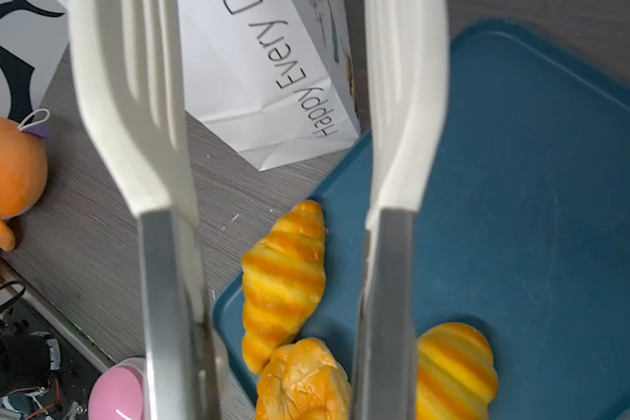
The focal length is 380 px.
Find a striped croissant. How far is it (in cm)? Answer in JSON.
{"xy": [285, 260], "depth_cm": 32.1}
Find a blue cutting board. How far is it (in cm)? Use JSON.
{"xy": [605, 236], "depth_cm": 27.4}
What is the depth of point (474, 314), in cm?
29.8
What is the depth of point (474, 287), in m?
0.30
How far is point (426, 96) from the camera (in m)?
0.07
